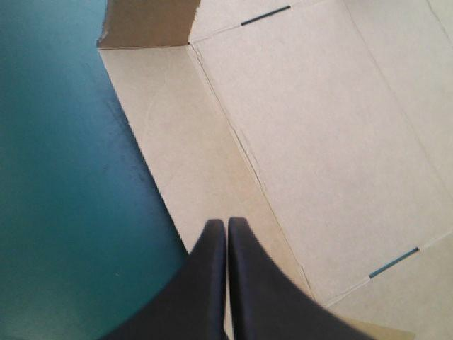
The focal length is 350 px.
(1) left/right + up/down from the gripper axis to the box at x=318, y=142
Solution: 9.7 cm to the right / 4.4 cm down
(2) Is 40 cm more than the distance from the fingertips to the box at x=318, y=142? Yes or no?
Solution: Yes
